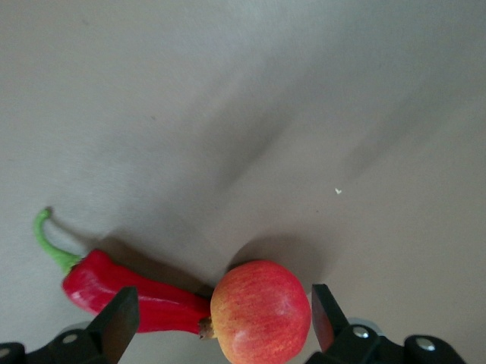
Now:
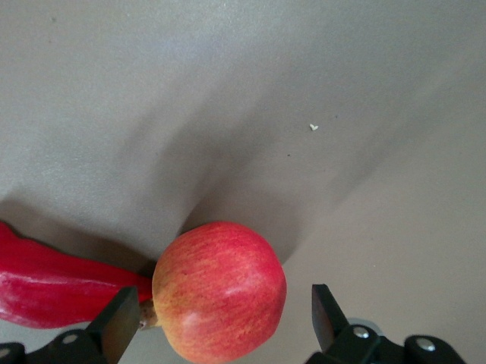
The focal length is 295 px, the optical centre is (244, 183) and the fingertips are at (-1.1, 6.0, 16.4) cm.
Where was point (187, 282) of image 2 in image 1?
[239, 310]
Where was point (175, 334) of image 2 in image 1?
[229, 346]
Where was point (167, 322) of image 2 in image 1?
[223, 337]
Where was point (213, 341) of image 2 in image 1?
[256, 354]
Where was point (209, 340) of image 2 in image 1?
[253, 353]
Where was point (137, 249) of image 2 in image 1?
[197, 276]
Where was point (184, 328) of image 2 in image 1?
[236, 343]
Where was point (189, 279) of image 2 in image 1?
[241, 308]
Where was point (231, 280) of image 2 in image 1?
[271, 311]
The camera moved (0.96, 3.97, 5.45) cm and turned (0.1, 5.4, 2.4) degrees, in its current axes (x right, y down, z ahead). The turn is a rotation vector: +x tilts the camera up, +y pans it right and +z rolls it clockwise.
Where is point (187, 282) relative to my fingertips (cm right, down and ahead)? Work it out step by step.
Same point in image 1: (239, 310)
Lens distortion: small
Corrected for the turn = (239, 310) rotated by (-0.1, -5.4, -2.4) degrees = (216, 312)
Disparity in y = 312 - 282 = 30 px
Pixels from centre = 312 - 183 = 129 px
Depth = (focal length * move down - pixels from centre * move ahead) / disparity = (295 * 3.97 - 129 * 5.45) / 30 = (1171.15 - 703.05) / 30 = 468.1 / 30 = 15.6 cm
Right of the camera = (x - centre x) * depth / focal length = (187 - 244) * 15.6 / 295 = -3.0 cm
Down from the camera = (y - centre y) * depth / focal length = (282 - 183) * 15.6 / 295 = 5.2 cm
From the fingertips = (right, down, depth) - fingertips = (-3.0, 5.2, 15.6) - (-1.1, 6.0, 16.4) = (-1.9, -0.8, -0.8) cm
If I closed now, would that point be between the fingertips? yes
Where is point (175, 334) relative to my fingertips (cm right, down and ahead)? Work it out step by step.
Same point in image 1: (229, 346)
Lens distortion: small
Corrected for the turn = (229, 346) rotated by (-0.1, -5.4, -2.4) degrees = (208, 349)
Disparity in x = 208 - 175 = 33 px
Pixels from centre = 208 - 244 = -36 px
Depth = (focal length * move right - pixels from centre * move ahead) / disparity = (295 * 0.96 - (-36) * 5.45) / 33 = (283.2 - (-196.2)) / 33 = 479.4 / 33 = 14.5 cm
Right of the camera = (x - centre x) * depth / focal length = (175 - 244) * 14.5 / 295 = -3.4 cm
Down from the camera = (y - centre y) * depth / focal length = (334 - 183) * 14.5 / 295 = 7.4 cm
From the fingertips = (right, down, depth) - fingertips = (-3.4, 7.4, 14.5) - (-1.1, 6.0, 16.4) = (-2.3, 1.4, -1.9) cm
If I closed now, would that point be between the fingertips? maybe
